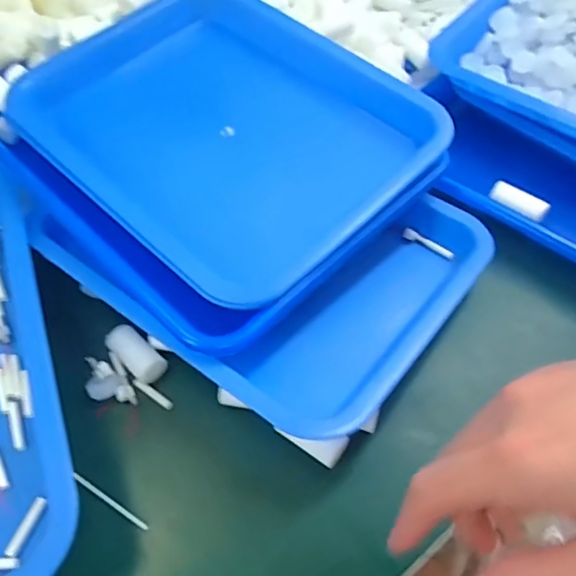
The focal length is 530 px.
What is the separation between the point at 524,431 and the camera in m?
0.169

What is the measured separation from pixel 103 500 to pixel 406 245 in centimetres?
27.1

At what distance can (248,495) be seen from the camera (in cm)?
32.1

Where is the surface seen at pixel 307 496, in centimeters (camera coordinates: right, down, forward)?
(1.2, 12.5, 31.5)

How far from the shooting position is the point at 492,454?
6.75 inches

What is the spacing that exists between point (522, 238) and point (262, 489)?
25.2 centimetres

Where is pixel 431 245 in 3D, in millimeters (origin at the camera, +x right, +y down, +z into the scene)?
(109, -32, 401)

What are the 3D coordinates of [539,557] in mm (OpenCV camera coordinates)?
(80, 86, 168)

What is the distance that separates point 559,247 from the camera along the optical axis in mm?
378

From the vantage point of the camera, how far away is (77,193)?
0.355 metres

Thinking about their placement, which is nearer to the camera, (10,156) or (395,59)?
(10,156)

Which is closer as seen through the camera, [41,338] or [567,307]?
[41,338]

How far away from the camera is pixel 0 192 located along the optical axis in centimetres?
38.3

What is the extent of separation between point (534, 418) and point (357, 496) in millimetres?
168

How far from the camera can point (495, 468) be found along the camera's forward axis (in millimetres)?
170

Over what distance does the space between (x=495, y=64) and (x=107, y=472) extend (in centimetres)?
44.9

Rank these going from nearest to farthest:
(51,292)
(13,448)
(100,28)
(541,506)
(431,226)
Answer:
(541,506)
(13,448)
(51,292)
(431,226)
(100,28)

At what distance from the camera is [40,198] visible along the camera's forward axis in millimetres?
366

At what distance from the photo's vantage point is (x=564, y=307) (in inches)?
14.47

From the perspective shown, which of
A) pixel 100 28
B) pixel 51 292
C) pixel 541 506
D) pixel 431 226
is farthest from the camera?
pixel 100 28

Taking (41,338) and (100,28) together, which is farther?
(100,28)

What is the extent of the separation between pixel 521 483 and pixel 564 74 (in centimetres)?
39.1

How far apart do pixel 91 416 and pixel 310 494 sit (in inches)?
5.78
